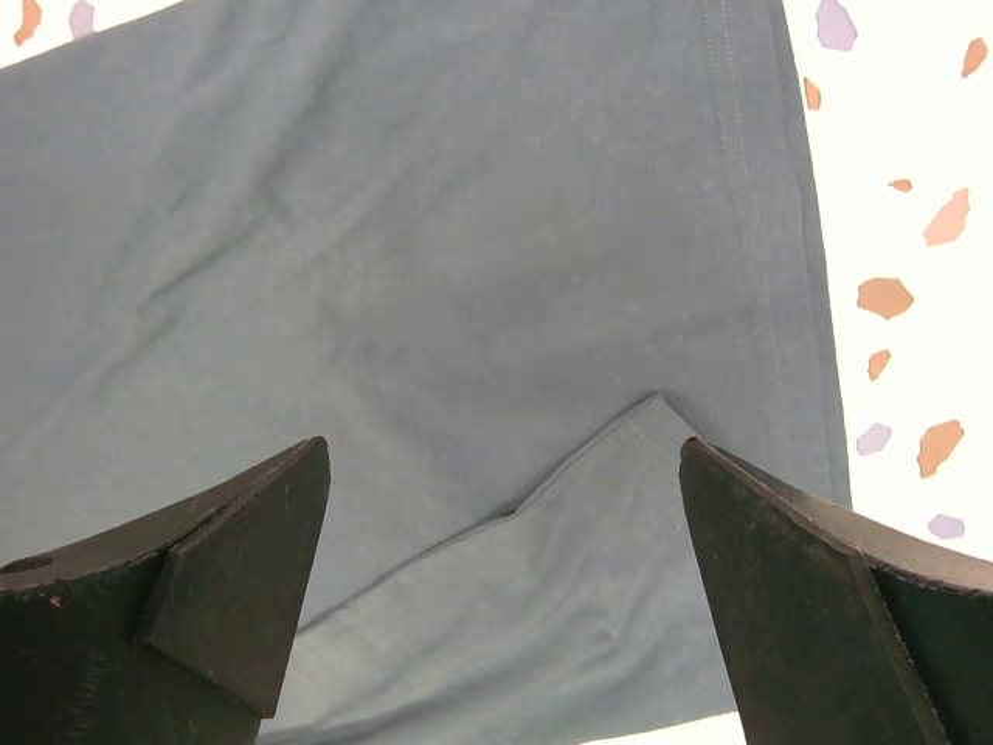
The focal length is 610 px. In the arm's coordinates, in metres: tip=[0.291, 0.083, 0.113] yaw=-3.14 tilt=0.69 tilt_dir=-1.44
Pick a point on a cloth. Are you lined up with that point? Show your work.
Cloth: at (436, 233)
Where the gripper would land, going straight down: (532, 376)
Gap right in the picture ~ -0.038 m
Gap up in the picture ~ 0.057 m
Picture right, in the arm's axes = (cos(yaw), sin(yaw)) = (cos(-3.14), sin(-3.14)) = (-1.000, -0.002)
Picture up, in the arm's axes = (-sin(yaw), cos(yaw)) = (0.002, -1.000)
Move = gap right * picture right + gap up * picture up = -0.038 * (-1.000, -0.002) + 0.057 * (0.002, -1.000) = (0.038, -0.057) m
New position = tip + move = (0.291, 0.083) + (0.038, -0.057) = (0.329, 0.026) m
Distance to move = sqrt(0.038**2 + (-0.057)**2) = 0.069 m
Lined up (within 0.02 m)? 0.069 >= 0.02, so no
